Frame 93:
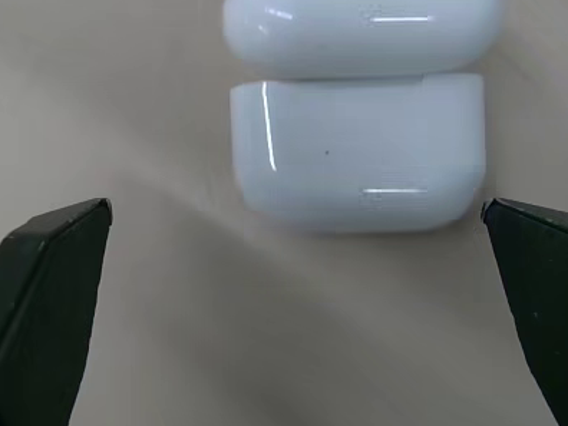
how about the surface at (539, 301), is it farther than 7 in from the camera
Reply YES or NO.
NO
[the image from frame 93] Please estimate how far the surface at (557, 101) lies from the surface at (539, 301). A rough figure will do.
~2 in
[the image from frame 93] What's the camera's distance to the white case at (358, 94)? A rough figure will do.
~4 in
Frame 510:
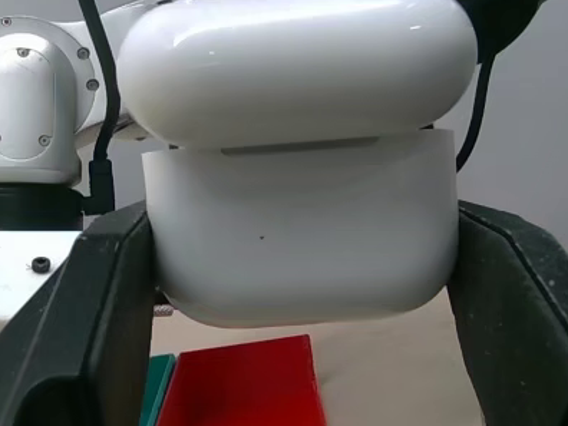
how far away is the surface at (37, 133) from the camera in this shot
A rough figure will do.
~9 in
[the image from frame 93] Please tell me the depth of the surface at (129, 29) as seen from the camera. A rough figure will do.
~5 in
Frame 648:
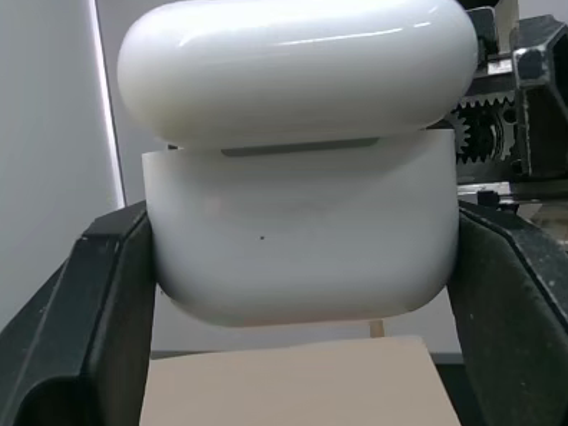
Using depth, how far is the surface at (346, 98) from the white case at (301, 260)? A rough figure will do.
~1 in
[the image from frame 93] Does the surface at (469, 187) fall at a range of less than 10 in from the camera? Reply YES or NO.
YES
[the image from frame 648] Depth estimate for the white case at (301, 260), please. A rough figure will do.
~3 in
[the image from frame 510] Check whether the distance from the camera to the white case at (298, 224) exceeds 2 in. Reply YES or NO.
YES
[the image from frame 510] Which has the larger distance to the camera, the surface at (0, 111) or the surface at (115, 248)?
the surface at (0, 111)
